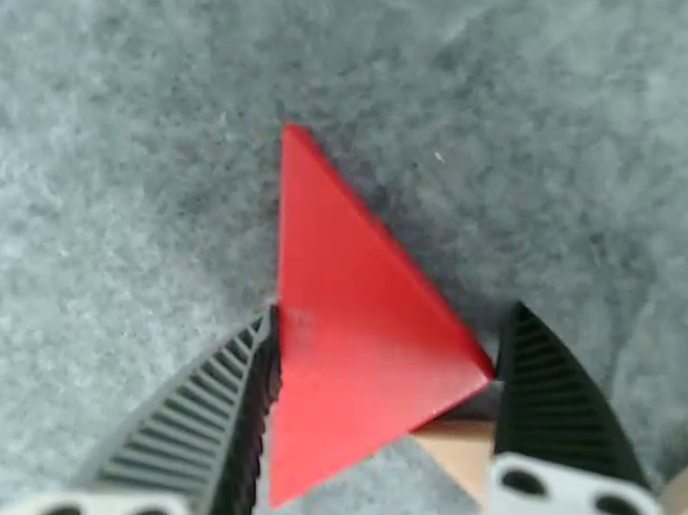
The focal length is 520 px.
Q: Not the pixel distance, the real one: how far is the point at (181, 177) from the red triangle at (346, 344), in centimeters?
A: 5.4
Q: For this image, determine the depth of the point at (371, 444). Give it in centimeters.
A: 13.1
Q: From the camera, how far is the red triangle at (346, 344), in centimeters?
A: 12.4
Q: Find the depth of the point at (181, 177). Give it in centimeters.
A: 12.0
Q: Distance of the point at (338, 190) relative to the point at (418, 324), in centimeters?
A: 3.6
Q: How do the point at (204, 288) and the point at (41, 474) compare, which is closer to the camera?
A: point at (204, 288)
